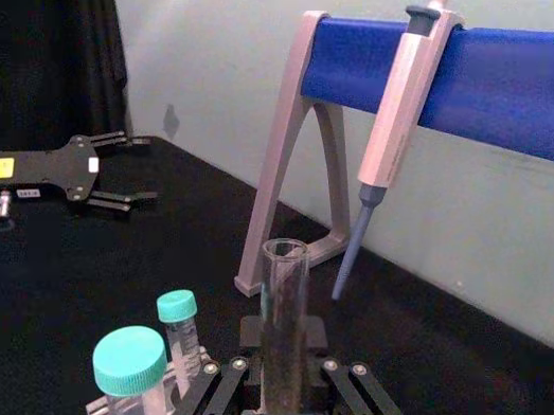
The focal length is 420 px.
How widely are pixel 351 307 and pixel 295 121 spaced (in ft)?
0.64

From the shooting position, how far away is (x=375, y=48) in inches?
12.43

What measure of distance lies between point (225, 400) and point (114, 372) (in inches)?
3.80

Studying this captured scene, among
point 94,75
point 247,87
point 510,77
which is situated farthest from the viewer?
point 94,75

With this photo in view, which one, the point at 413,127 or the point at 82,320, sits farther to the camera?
the point at 82,320

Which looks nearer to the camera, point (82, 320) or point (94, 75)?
point (82, 320)

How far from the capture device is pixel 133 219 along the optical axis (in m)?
0.57

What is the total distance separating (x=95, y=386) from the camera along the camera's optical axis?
12.91 inches

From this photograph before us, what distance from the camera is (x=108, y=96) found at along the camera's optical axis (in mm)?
943

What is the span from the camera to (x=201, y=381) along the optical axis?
128 millimetres

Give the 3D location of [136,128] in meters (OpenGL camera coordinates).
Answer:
(-0.338, 0.190, -0.985)

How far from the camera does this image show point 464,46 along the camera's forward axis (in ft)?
0.88

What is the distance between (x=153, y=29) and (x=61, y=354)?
64.8 cm

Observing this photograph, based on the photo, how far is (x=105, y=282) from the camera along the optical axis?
0.45 m

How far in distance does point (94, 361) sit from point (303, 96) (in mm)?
271

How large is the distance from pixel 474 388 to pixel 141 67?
82.6 centimetres

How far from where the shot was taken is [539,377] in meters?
0.36

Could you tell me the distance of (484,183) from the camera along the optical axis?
39.7 centimetres

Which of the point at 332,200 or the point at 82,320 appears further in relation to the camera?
the point at 332,200

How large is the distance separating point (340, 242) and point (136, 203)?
252mm

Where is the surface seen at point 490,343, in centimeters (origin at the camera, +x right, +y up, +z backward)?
(19.5, -12.4, -38.9)

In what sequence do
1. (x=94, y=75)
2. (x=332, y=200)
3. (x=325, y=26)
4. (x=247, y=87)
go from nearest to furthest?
(x=325, y=26), (x=332, y=200), (x=247, y=87), (x=94, y=75)

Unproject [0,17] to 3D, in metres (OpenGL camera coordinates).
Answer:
(-0.544, 0.374, -0.785)
